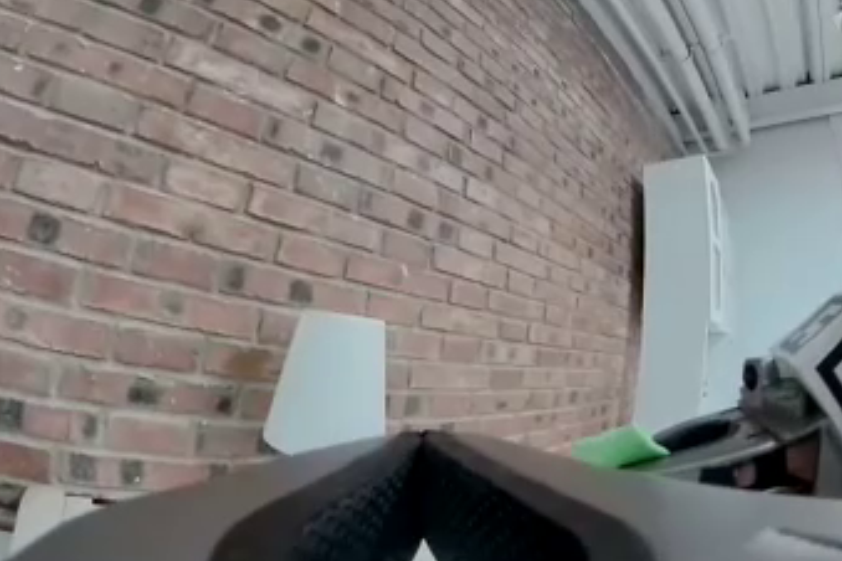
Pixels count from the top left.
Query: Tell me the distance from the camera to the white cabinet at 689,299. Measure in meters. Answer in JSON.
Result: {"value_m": 1.263}
